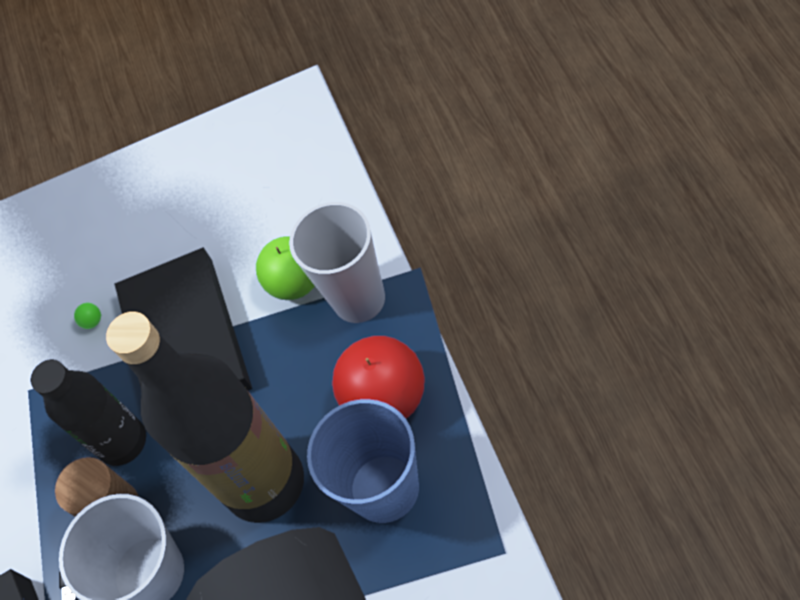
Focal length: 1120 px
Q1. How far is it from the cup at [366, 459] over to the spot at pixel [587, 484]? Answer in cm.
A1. 83.1 centimetres

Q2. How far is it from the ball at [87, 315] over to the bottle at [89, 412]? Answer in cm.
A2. 17.2 centimetres

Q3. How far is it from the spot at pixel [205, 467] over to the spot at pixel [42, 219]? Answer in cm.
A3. 45.5 centimetres

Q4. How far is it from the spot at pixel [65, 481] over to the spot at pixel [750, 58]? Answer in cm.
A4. 154.1 centimetres

